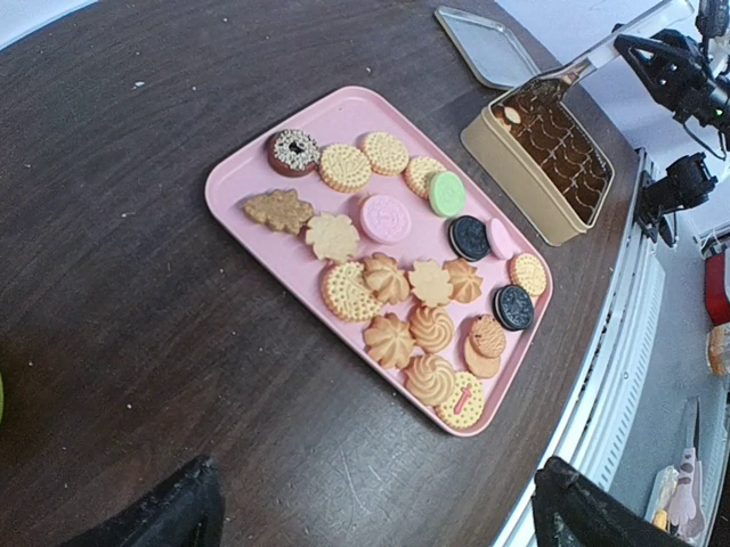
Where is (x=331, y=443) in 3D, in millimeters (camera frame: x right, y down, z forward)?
(-31, 114, 260)

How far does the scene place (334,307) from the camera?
0.279 m

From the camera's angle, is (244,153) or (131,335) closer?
(131,335)

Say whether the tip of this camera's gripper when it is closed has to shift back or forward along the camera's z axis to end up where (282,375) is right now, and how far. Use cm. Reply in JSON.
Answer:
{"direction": "forward", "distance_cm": 16.9}

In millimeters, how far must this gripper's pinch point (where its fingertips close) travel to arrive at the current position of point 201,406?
184

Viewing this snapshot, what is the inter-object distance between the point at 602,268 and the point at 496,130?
0.248 meters

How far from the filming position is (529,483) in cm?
31.5

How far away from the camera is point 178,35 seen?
0.312 meters

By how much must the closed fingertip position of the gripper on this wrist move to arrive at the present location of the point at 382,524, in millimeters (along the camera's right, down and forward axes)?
(5, 128, 160)

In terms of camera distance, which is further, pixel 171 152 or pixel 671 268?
pixel 671 268

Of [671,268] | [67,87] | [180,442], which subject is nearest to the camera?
[180,442]

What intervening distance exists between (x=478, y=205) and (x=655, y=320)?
37.4 centimetres

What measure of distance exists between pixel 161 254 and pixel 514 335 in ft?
1.040

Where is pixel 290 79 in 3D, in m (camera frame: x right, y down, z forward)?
(-0.087, -0.211, 0.348)

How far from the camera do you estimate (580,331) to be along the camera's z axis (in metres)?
0.406

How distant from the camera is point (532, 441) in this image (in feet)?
1.083

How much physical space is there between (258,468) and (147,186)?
22.7 cm

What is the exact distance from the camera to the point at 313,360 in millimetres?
274

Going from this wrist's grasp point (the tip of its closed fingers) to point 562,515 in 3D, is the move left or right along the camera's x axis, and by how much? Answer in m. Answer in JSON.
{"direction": "right", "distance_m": 0.045}

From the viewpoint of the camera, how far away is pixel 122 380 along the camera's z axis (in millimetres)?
214

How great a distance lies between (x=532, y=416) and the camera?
33.9 centimetres

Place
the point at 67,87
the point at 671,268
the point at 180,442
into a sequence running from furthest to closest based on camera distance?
the point at 671,268
the point at 67,87
the point at 180,442

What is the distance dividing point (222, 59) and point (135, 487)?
0.384m

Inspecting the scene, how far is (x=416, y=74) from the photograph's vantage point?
432 mm

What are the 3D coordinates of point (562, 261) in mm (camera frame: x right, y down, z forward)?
(228, -29, 429)

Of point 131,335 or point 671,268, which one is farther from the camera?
point 671,268

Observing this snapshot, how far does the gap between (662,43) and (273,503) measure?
52.6 centimetres
